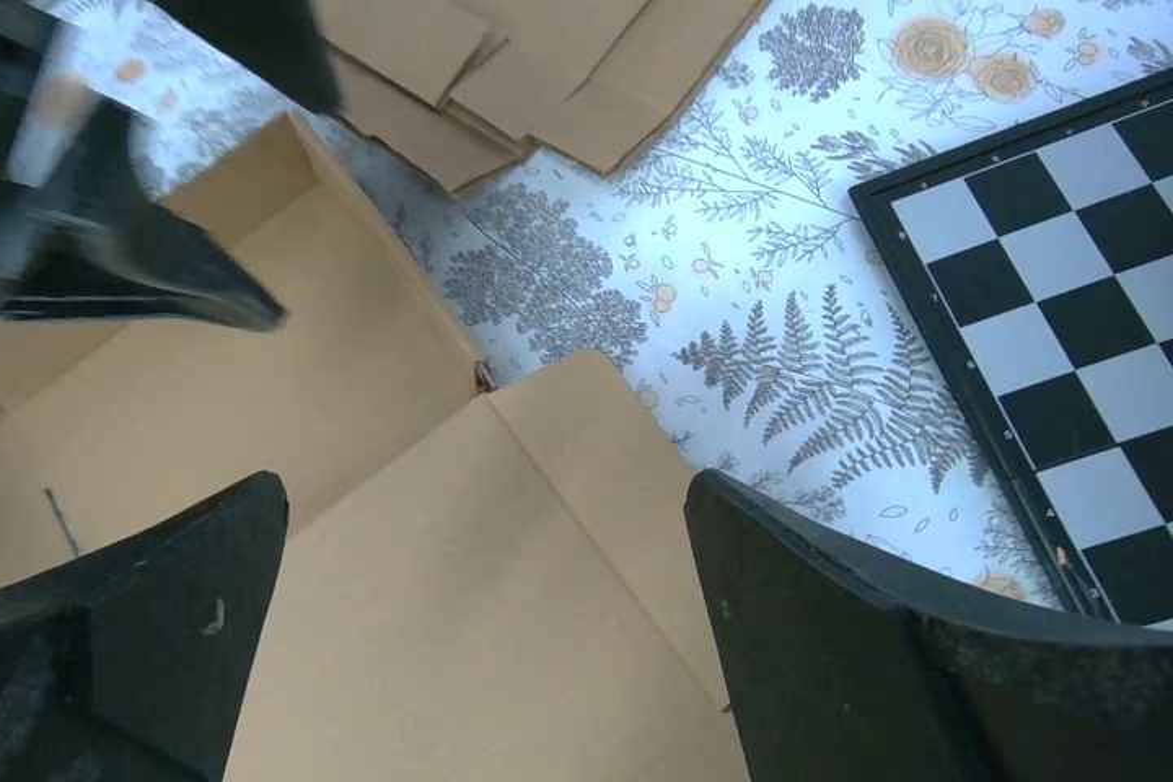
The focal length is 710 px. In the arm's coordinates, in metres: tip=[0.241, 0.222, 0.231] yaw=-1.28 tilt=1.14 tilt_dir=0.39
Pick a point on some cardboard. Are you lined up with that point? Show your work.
Cardboard: at (489, 650)
Going straight down, the gripper lands at: (572, 537)
Error right in the image ≈ -0.041 m
Error up in the image ≈ -0.049 m
Image right, in the arm's axes = (cos(yaw), sin(yaw)) = (cos(-1.28), sin(-1.28)) = (0.287, -0.958)
Image up, in the arm's axes = (-sin(yaw), cos(yaw)) = (0.958, 0.287)
Move = error right · image right + error up · image up = -0.041 · (0.287, -0.958) + (-0.049) · (0.958, 0.287) = (-0.059, 0.025) m
Target = tip + move = (0.241, 0.222) + (-0.059, 0.025) = (0.182, 0.247) m
Distance to move = √((-0.059)² + 0.025²) = 0.064 m
Lined up (within 0.02 m)? 0.064 ≥ 0.02, so no
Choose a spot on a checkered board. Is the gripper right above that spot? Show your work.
Checkered board: at (1022, 224)
Going straight down, the gripper lands at: (572, 537)
Error right in the image ≈ 0.219 m
Error up in the image ≈ 0.145 m
Image right, in the arm's axes = (cos(yaw), sin(yaw)) = (cos(-1.28), sin(-1.28)) = (0.287, -0.958)
Image up, in the arm's axes = (-sin(yaw), cos(yaw)) = (0.958, 0.287)
Move = error right · image right + error up · image up = 0.219 · (0.287, -0.958) + 0.145 · (0.958, 0.287) = (0.202, -0.168) m
Target = tip + move = (0.241, 0.222) + (0.202, -0.168) = (0.443, 0.054) m
Distance to move = √(0.202² + (-0.168)²) = 0.263 m
Lined up (within 0.02 m)? 0.263 ≥ 0.02, so no
